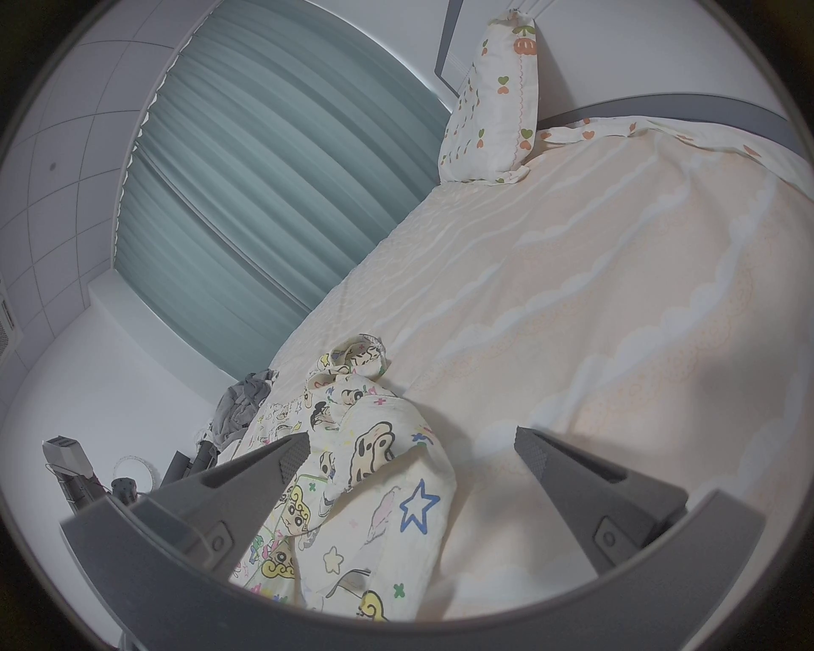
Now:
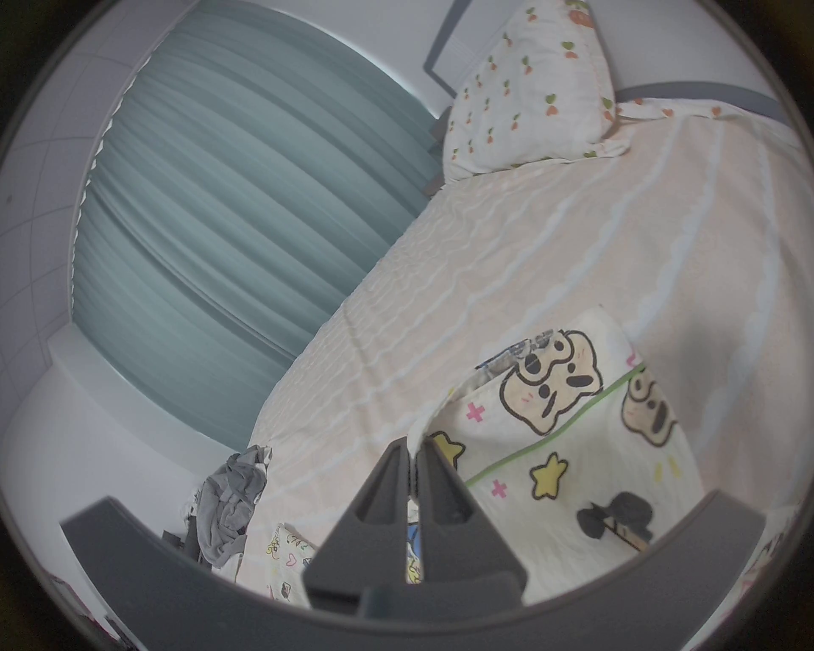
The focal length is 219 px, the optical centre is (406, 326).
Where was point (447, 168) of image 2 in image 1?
[440, 170]
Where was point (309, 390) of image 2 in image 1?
[310, 332]
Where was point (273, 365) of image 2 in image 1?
[294, 315]
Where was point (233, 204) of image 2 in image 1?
[270, 179]
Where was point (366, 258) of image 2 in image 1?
[378, 234]
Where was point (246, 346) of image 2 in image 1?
[272, 297]
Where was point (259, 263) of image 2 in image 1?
[288, 231]
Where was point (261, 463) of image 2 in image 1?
[269, 380]
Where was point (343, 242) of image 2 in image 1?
[359, 219]
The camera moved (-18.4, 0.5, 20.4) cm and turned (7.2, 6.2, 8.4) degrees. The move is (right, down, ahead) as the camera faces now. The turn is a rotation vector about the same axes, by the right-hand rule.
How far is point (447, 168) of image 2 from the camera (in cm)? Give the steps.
Same point in image 1: (440, 170)
Lens distortion: too large to triangulate
Depth ≈ 65.6 cm
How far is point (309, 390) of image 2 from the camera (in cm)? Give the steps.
Same point in image 1: (310, 332)
Lens distortion: small
Corrected for the turn = (310, 332) rotated by (-7.2, -6.2, -8.4) degrees = (283, 378)
Shift in x = 283 - 309 = -26 px
Pixels from centre = 283 - 406 = -123 px
Depth = (focal length × move right - pixels from centre × move ahead) / shift = (219 × (-18.4) - (-123) × 20.4) / (-26) = (-4029.6 - (-2509.2)) / (-26) = -1520.4 / (-26) = 58.5 cm
